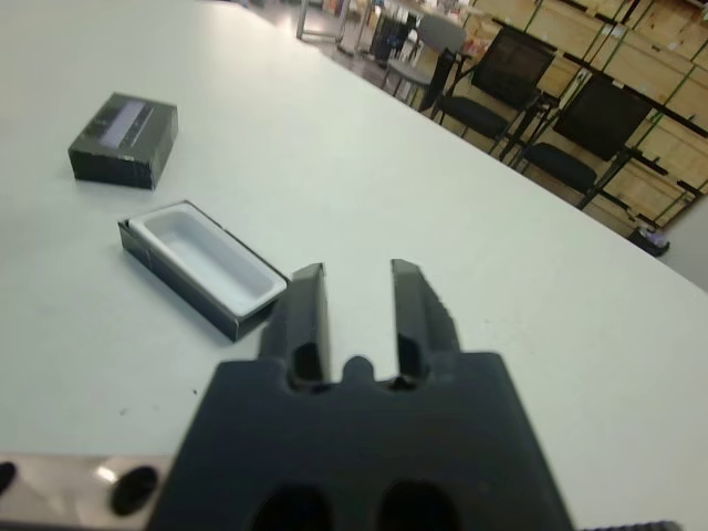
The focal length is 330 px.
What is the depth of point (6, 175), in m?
0.22
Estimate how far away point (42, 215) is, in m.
0.21
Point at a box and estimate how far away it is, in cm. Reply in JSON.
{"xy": [205, 259], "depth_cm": 22.7}
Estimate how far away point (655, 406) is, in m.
0.28
